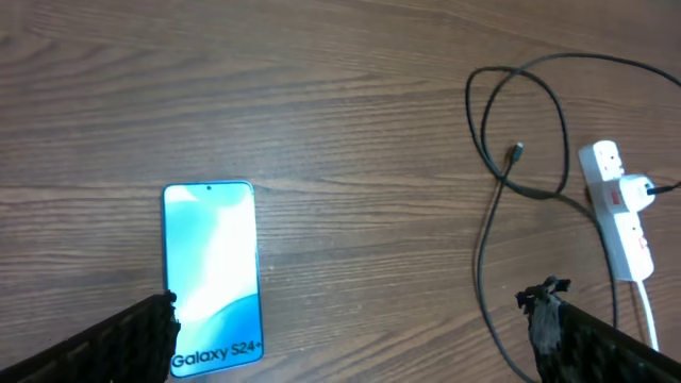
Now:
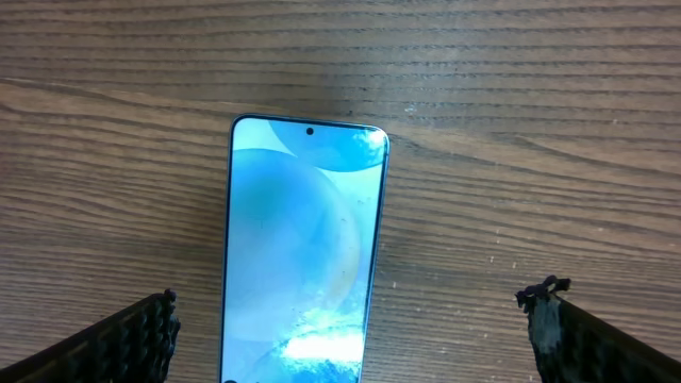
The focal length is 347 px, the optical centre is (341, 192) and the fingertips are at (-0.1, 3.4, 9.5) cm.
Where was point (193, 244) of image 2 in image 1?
[139, 268]
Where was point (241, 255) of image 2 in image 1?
[176, 265]
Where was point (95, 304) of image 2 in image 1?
[64, 330]
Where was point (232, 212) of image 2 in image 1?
[168, 240]
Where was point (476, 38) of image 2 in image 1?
[285, 135]
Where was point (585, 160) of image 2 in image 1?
[350, 183]
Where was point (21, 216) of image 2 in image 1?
[4, 275]
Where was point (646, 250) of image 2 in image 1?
[392, 223]
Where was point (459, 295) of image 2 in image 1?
[308, 266]
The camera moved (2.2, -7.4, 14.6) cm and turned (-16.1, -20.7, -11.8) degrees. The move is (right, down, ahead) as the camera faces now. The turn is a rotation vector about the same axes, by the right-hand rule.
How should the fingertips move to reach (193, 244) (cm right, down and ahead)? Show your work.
Match in image 1: (139, 268)
Lens distortion: small
Corrected for the turn = (139, 268) rotated by (16.1, 20.7, 11.8) degrees = (283, 140)
Shift in y = 140 - 244 = -104 px
Pixels from centre = 140 - 192 = -52 px
Depth = (focal length * move down - pixels from centre * move ahead) / shift = (347 * (-7.4) - (-52) * 14.6) / (-104) = (-2567.8 - (-759.2)) / (-104) = -1808.6 / (-104) = 17.4 cm
Right of the camera = (x - centre x) * depth / focal length = (193 - 341) * 17.4 / 347 = -7.4 cm
Down from the camera = (y - centre y) * depth / focal length = (244 - 192) * 17.4 / 347 = 2.6 cm
Offset = (right, down, depth) - fingertips = (-7.4, 2.6, 17.4) - (-0.1, 3.4, 9.5) = (-7.3, -0.8, 7.9) cm
Between the fingers? no
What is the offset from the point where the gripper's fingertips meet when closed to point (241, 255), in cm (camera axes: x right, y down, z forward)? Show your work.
Match in image 1: (176, 265)
Lens distortion: small
Corrected for the turn = (176, 265) rotated by (16.1, 20.7, 11.8) degrees = (312, 144)
Shift in y = 144 - 255 = -111 px
Pixels from centre = 144 - 192 = -48 px
Depth = (focal length * move down - pixels from centre * move ahead) / shift = (347 * (-7.4) - (-48) * 14.6) / (-111) = (-2567.8 - (-700.8)) / (-111) = -1867 / (-111) = 16.8 cm
Right of the camera = (x - centre x) * depth / focal length = (241 - 341) * 16.8 / 347 = -4.8 cm
Down from the camera = (y - centre y) * depth / focal length = (255 - 192) * 16.8 / 347 = 3.1 cm
Offset = (right, down, depth) - fingertips = (-4.8, 3.1, 16.8) - (-0.1, 3.4, 9.5) = (-4.7, -0.3, 7.3) cm
Between the fingers? no
